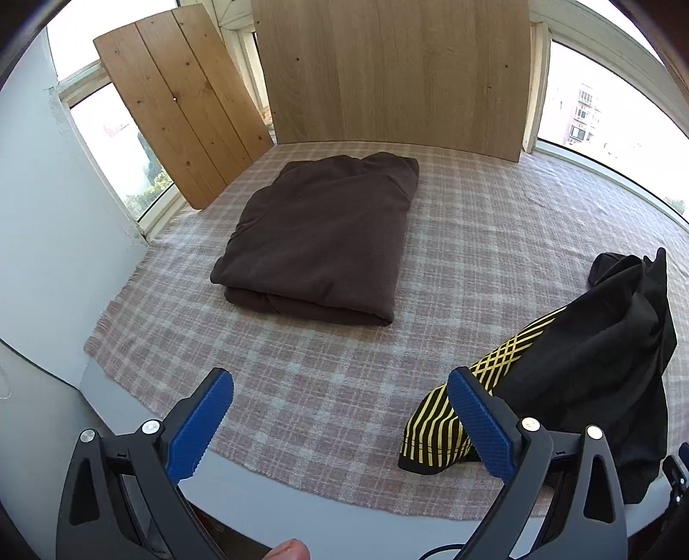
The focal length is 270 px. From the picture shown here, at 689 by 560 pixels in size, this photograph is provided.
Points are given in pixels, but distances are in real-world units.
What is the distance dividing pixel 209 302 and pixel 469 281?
1.028ft

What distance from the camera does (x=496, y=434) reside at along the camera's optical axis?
6.5 cm

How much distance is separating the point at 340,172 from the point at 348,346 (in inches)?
9.61

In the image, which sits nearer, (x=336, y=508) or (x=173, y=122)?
(x=336, y=508)

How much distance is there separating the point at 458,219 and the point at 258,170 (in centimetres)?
39.8

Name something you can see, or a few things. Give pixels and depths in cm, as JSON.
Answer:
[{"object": "folded brown garment", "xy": [323, 237], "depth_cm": 27.6}, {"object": "pink checked cloth", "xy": [495, 216], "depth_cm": 32.8}]

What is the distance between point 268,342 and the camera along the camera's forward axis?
26.6 centimetres

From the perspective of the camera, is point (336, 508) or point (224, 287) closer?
point (336, 508)

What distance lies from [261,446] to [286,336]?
0.376ft

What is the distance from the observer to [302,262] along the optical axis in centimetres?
26.5

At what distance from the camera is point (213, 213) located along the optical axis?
0.422 metres

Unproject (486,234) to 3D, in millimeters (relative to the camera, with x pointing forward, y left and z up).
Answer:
(310, -195, 75)

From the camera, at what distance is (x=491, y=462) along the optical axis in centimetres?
6.2

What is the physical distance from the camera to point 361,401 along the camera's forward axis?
0.221 metres

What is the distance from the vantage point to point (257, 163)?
512mm

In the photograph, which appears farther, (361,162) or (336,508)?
(361,162)

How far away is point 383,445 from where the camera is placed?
0.196 m

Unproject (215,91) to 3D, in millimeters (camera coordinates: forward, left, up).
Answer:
(381, 251, 404)
